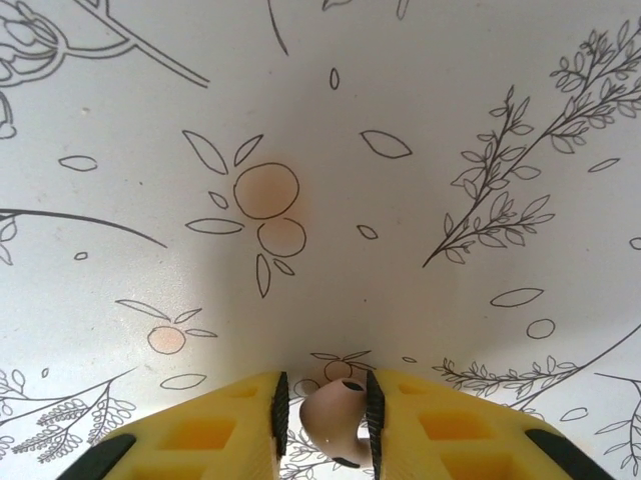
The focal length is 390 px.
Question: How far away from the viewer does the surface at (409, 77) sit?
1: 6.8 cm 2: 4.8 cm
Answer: 1: 6.8 cm

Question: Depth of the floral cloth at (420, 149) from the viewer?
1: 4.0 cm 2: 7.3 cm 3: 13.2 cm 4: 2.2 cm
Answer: 2: 7.3 cm

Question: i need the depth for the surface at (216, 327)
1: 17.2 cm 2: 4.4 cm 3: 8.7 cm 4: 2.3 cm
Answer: 3: 8.7 cm

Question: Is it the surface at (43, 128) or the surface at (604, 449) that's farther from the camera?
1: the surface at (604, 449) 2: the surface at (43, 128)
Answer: 1: the surface at (604, 449)

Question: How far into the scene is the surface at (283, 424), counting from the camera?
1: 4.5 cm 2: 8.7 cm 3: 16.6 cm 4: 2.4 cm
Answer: 2: 8.7 cm

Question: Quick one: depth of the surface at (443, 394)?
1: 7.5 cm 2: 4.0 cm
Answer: 1: 7.5 cm

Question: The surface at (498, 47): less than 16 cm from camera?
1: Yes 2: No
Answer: 1: Yes

